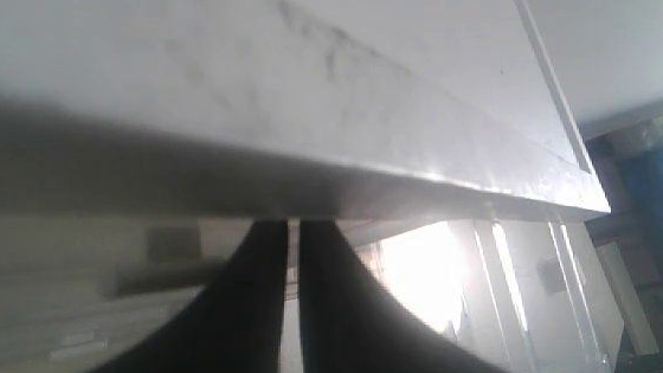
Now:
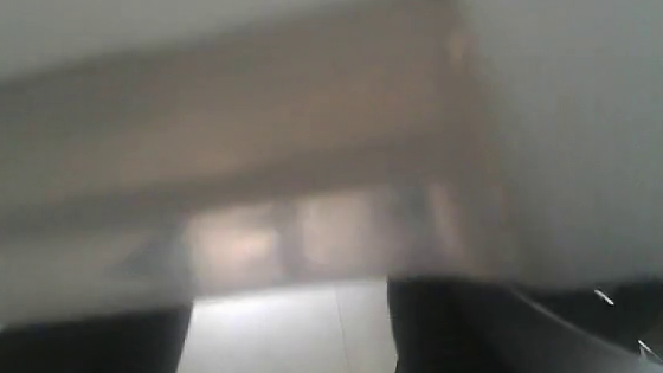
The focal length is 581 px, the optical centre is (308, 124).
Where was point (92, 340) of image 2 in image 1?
on the gripper
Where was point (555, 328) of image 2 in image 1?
on the gripper
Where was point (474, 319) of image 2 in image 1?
on the gripper
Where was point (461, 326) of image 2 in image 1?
on the gripper
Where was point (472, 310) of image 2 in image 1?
on the gripper
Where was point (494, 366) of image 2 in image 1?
on the gripper
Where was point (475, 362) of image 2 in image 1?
on the gripper
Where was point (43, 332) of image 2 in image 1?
on the gripper
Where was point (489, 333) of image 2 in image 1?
on the gripper
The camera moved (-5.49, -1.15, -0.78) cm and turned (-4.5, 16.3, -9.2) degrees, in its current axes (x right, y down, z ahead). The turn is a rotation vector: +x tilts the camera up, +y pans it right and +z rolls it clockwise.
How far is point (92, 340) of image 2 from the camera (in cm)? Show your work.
In image 1: it moves with the camera, so can't triangulate
Depth ≈ 7.0 cm
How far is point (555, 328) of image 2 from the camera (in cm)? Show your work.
In image 1: it moves with the camera, so can't triangulate
Depth ≈ 7.6 cm
